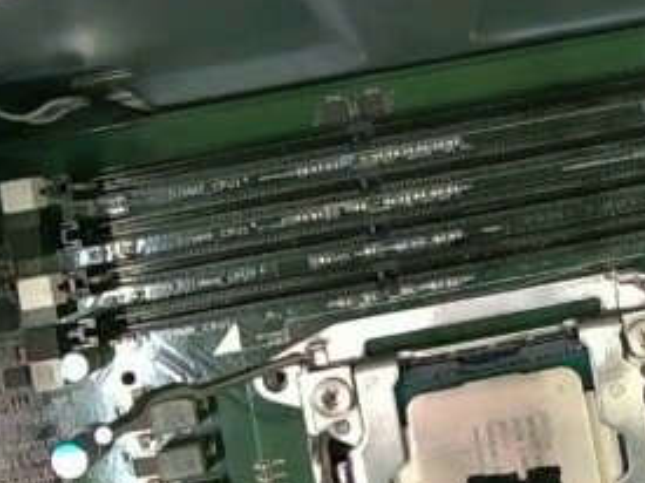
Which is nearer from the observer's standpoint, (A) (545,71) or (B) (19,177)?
(A) (545,71)

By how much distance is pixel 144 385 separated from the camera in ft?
0.713

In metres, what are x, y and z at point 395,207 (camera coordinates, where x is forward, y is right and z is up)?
(0.206, 0.016, 0.008)

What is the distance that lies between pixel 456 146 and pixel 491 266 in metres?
0.027

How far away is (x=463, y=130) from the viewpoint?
20.3 cm

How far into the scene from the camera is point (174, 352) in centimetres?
21.6

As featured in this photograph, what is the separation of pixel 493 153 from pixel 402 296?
37 mm

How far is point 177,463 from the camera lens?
21.1 centimetres

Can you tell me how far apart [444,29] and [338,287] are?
0.219 ft

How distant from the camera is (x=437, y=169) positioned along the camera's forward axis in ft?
0.669

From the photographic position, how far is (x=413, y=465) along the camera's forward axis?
20.4 cm

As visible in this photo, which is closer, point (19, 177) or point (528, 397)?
point (528, 397)

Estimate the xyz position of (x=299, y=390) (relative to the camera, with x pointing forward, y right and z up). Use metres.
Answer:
(0.210, -0.004, -0.032)

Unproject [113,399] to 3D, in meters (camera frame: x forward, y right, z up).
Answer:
(0.218, -0.045, -0.034)

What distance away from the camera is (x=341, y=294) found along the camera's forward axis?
0.687 ft

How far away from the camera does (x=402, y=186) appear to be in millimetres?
205

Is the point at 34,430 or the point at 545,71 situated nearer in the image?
the point at 545,71

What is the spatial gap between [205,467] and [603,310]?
0.303 feet

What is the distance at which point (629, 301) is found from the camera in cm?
20.0

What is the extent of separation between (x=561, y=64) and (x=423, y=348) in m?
0.069

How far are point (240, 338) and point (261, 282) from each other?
0.013 metres
